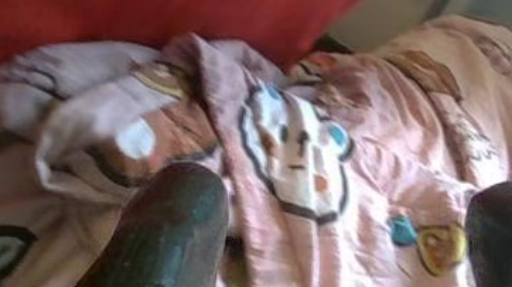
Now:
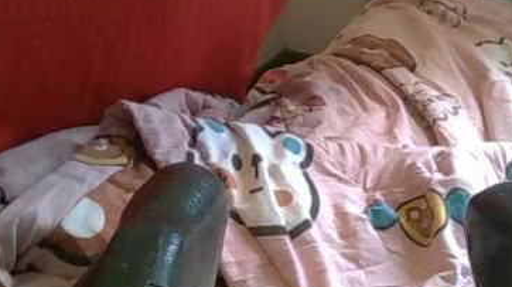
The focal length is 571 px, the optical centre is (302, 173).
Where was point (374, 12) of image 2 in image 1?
[432, 32]
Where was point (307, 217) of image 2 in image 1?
[335, 209]
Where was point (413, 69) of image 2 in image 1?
[458, 101]
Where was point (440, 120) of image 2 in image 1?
[473, 159]
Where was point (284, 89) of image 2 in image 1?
[332, 77]
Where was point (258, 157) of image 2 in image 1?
[305, 135]
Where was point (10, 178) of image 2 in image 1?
[65, 73]
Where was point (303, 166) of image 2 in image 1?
[341, 158]
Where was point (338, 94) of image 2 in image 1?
[384, 99]
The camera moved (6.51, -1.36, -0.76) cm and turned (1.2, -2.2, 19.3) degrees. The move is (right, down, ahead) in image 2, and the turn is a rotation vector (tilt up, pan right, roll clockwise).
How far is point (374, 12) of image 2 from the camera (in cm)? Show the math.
In image 1: (432, 32)
Lens distortion: small
Without the rotation = (432, 32) rotated by (-1.2, 2.2, -19.3) degrees = (402, 5)
Parallax in x = 402 − 374 = 28 px
Pixels from centre = 402 − 302 = 100 px
Depth = (focal length × move right − pixels from centre × move ahead) ÷ parallax = (571 × 6.51 − 100 × (-0.76)) ÷ 28 = (3717.21 − (-76)) ÷ 28 = 3793.21 ÷ 28 = 135.5 cm
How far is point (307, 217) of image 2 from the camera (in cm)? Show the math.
In image 1: (335, 209)
Lens distortion: small
Without the rotation = (335, 209) rotated by (-1.2, 2.2, -19.3) degrees = (369, 204)
Parallax in x = 369 − 307 = 62 px
Pixels from centre = 369 − 302 = 67 px
Depth = (focal length × move right − pixels from centre × move ahead) ÷ parallax = (571 × 6.51 − 67 × (-0.76)) ÷ 62 = (3717.21 − (-50.92)) ÷ 62 = 3768.13 ÷ 62 = 60.8 cm
